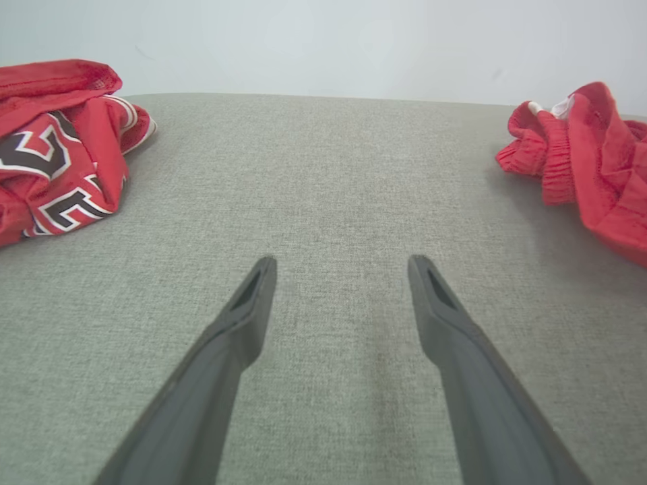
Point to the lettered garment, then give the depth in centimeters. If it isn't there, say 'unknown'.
8,155, 18.9 cm

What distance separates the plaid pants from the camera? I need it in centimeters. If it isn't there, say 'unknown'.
unknown

